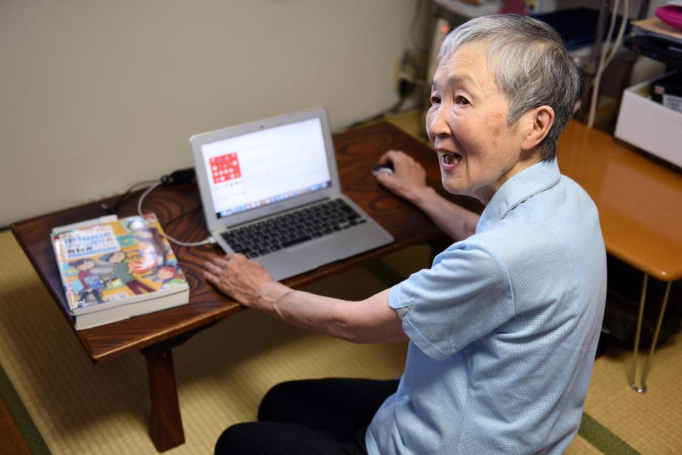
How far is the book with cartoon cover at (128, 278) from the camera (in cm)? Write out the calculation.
Endpoints: (61, 281), (173, 252)
Physical span ≈ 25.9 cm
Apparent span = sqrt((173 - 61)^2 + (281 - 252)^2) = 116 px
Focal length ≈ 680 px
Depth = focal length * physical span / apparent span = 680 * 25.9 / 116 = 151.8 cm
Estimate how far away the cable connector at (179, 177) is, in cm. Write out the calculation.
Endpoints: (159, 180), (195, 174)
Physical span ≈ 10.0 cm
Apparent span = sqrt((195 - 159)^2 + (180 - 174)^2) = 36 px
Depth = focal length * physical span / apparent span = 680 * 10.0 / 36 = 188.9 cm
